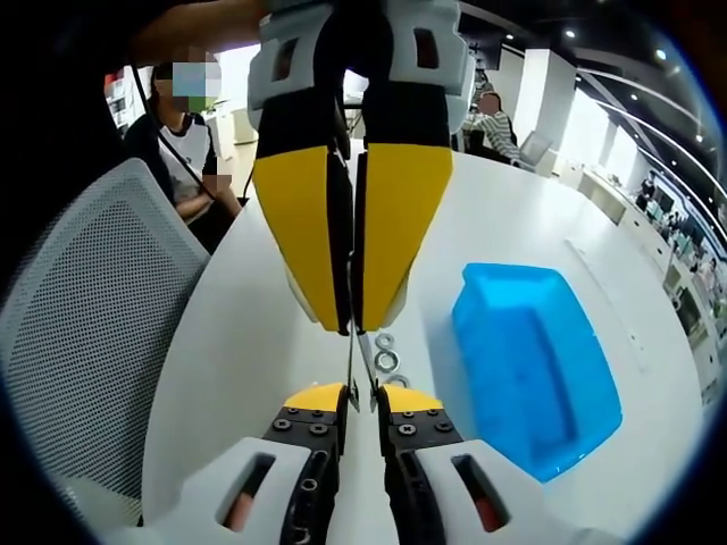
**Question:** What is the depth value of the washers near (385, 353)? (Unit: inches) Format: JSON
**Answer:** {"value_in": 7.0}

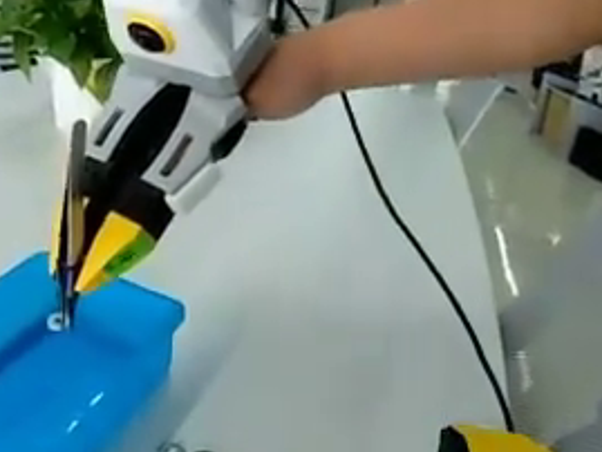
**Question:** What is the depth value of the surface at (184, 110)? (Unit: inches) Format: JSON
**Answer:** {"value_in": 9.7}

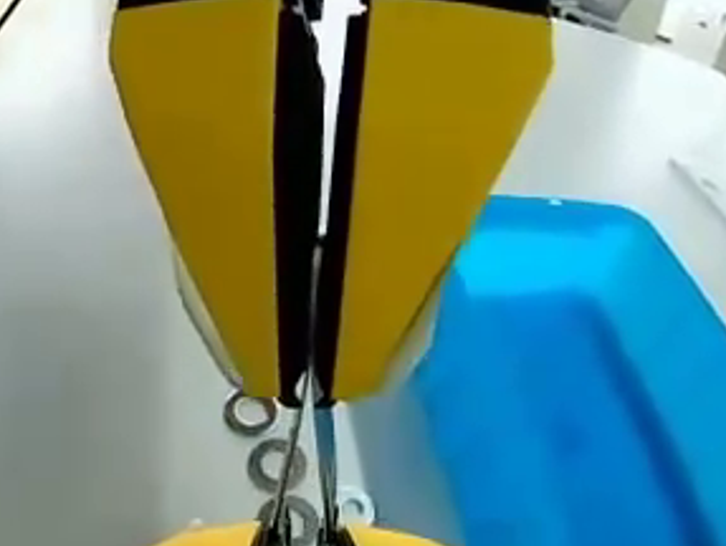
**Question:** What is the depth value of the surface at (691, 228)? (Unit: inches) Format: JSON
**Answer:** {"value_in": 13.5}

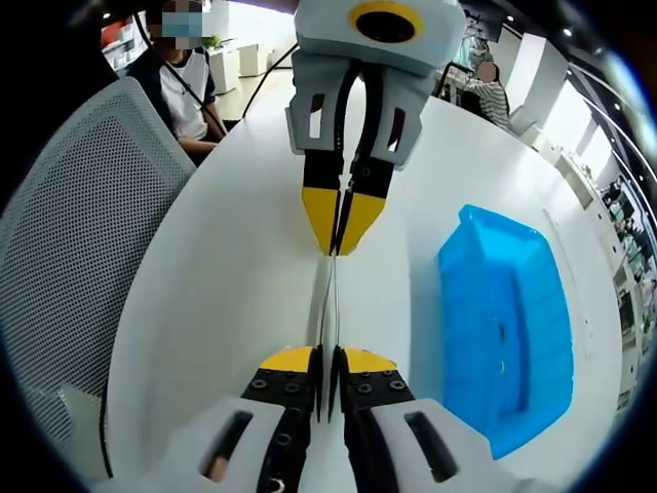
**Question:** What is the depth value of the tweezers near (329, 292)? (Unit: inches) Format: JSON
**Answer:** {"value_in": 5.7}

